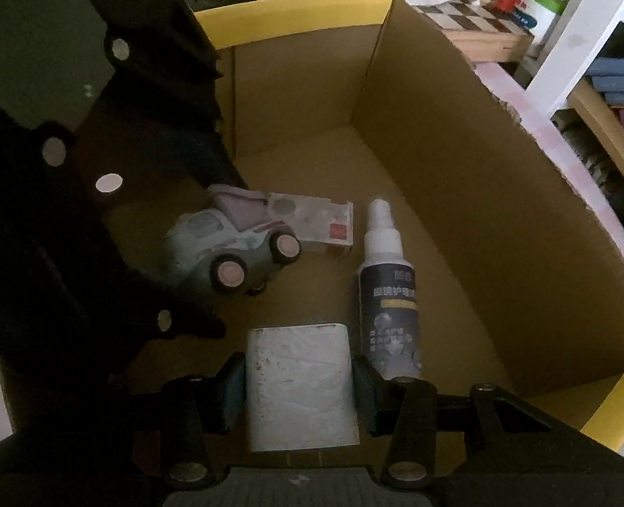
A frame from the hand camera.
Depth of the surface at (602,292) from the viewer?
About 127 mm from the camera.

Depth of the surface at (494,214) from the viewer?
About 179 mm from the camera.

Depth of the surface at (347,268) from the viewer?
About 219 mm from the camera.

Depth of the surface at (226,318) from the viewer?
About 199 mm from the camera.

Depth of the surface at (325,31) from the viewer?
About 181 mm from the camera.

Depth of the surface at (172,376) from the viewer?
About 183 mm from the camera.

